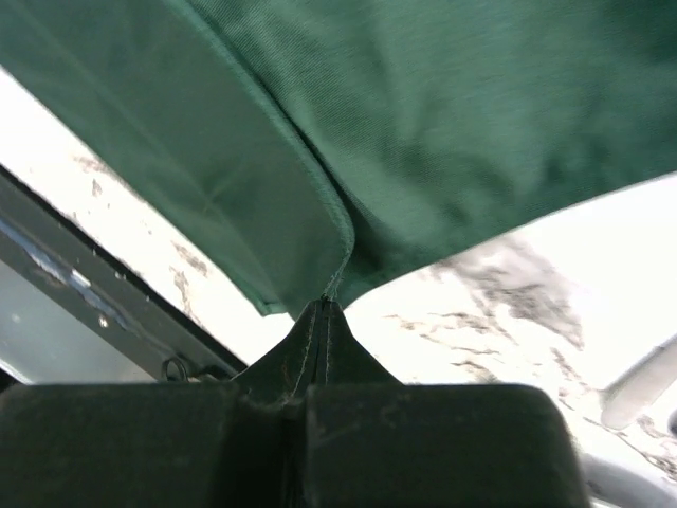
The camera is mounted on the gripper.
Prompt: In terms of distance to the camera, which is greater: the point at (373, 362) or the point at (324, 329)?
A: the point at (373, 362)
B: the point at (324, 329)
Response: B

Prompt: Check whether the distance from the camera to the point at (397, 201) is below 0.1 meters.
A: Yes
B: No
Response: B

Prompt: How far does the point at (65, 113) lie from the point of view of this shot?
A: 0.301 meters
B: 0.198 meters
Response: B

Prompt: distance from camera to the point at (312, 243)?
A: 0.101 meters
B: 0.623 meters
C: 0.340 meters
D: 0.185 meters
Response: D

Prompt: Does the gap between the lens and the point at (561, 348) exceed 0.37 meters?
A: Yes
B: No
Response: B

Prompt: Guess how far the point at (546, 88) is from the lens.
A: 0.026 meters
B: 0.042 meters
C: 0.111 meters
D: 0.069 meters
Response: C

Prompt: The point at (546, 88) is how far from the point at (312, 243)?
A: 0.239 meters
B: 0.161 meters
C: 0.108 meters
D: 0.355 meters
Response: C

